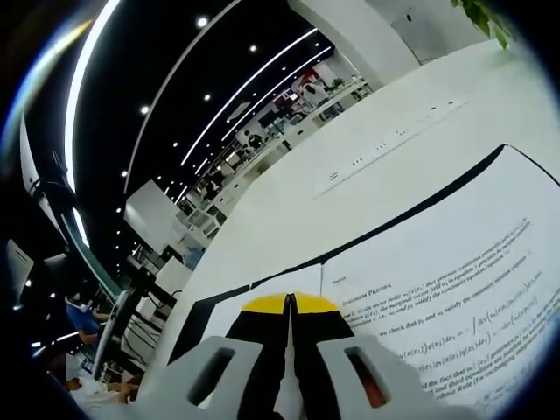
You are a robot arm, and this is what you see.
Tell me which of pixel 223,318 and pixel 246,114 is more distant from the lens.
It would be pixel 246,114.
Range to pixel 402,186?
The camera is 155 millimeters from pixel 402,186.
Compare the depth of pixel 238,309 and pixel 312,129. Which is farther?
My answer is pixel 312,129.
